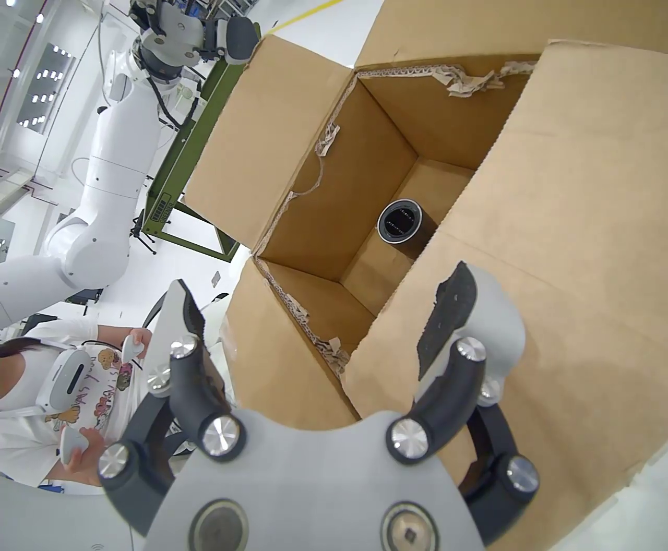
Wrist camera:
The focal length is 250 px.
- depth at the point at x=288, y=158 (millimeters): 271
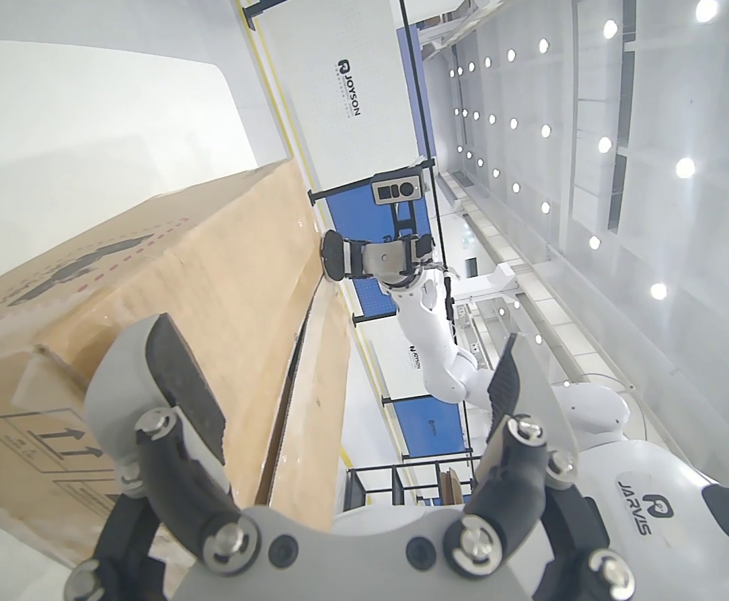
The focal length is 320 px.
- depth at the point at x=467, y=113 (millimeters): 6272
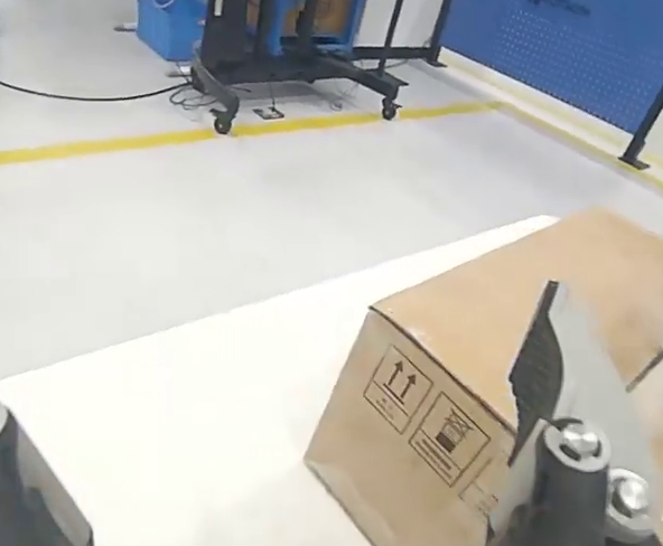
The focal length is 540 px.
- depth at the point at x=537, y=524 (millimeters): 74
